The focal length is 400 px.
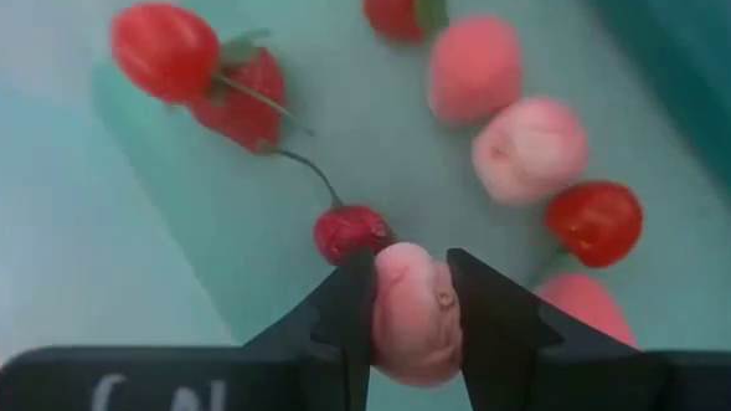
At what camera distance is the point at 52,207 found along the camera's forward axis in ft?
0.529

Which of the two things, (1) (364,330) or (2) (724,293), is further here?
(2) (724,293)

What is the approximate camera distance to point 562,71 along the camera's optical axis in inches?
5.32

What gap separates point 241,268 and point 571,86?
0.435 ft

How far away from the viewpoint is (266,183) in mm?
150

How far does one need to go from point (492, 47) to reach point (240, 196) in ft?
0.327

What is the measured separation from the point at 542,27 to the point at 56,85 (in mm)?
187

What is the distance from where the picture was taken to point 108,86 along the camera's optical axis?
0.159 meters

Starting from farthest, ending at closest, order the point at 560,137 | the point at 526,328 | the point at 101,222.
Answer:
1. the point at 101,222
2. the point at 560,137
3. the point at 526,328

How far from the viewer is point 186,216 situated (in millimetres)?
154

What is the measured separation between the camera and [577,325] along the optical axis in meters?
0.066

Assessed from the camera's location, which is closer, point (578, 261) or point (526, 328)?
point (526, 328)

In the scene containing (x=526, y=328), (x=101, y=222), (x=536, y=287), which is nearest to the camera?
(x=526, y=328)

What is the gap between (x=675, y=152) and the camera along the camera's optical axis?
130mm

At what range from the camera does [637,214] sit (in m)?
0.117

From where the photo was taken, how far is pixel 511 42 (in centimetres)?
11.7

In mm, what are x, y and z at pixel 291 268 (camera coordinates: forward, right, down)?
(148, -27, 23)

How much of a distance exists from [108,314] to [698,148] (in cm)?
21.9

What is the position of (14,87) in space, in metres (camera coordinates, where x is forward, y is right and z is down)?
(0.164, -0.143, -0.048)

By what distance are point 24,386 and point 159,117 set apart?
0.456ft

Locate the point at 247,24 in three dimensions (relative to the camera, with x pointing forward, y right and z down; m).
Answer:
(0.151, -0.044, -0.068)

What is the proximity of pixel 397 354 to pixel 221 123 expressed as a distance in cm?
8.6

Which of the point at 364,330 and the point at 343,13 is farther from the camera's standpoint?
the point at 343,13
